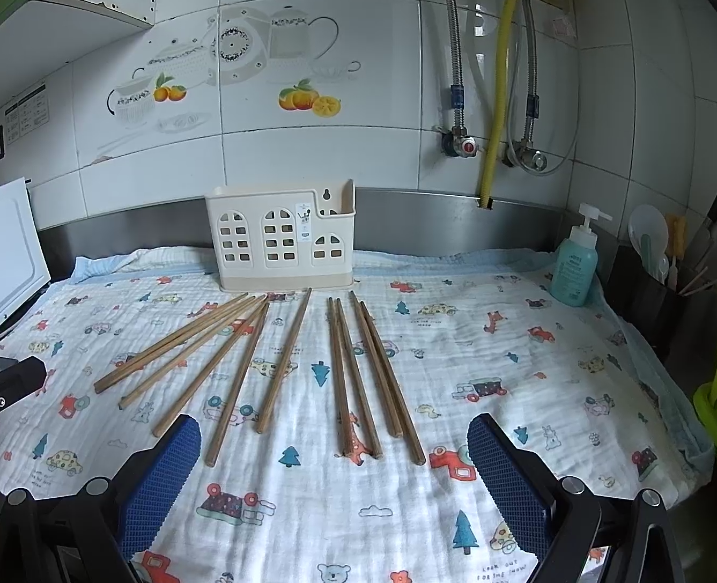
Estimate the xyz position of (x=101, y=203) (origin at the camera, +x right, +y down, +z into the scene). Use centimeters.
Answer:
(-50.5, -19.5, 49.6)

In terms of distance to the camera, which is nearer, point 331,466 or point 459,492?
point 459,492

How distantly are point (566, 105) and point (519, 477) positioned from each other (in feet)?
2.24

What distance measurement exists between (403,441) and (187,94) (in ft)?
1.94

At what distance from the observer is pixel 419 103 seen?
47.9cm

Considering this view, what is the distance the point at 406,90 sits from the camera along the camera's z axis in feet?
1.53

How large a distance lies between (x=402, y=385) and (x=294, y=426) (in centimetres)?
10.8

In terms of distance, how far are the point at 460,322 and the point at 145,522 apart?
1.248ft

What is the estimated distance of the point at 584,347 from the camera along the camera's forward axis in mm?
354

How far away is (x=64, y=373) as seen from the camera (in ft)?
0.88

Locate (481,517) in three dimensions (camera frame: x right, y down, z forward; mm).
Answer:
(89, 151, 176)

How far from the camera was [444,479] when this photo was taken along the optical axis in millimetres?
207

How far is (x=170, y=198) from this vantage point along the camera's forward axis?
0.52m

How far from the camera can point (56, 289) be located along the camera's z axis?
44.3 centimetres

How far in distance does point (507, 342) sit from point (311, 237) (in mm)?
273

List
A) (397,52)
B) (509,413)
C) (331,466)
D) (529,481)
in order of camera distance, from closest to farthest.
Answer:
1. (529,481)
2. (331,466)
3. (509,413)
4. (397,52)

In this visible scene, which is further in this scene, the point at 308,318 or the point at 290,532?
the point at 308,318

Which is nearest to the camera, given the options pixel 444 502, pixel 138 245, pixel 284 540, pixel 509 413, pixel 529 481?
pixel 529 481

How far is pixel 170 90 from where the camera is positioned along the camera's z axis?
42.3 centimetres

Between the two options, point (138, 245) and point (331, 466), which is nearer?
point (331, 466)

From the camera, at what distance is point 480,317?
40.2cm

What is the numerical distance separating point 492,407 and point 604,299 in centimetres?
30.2

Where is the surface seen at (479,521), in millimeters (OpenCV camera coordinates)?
(87, 152, 174)
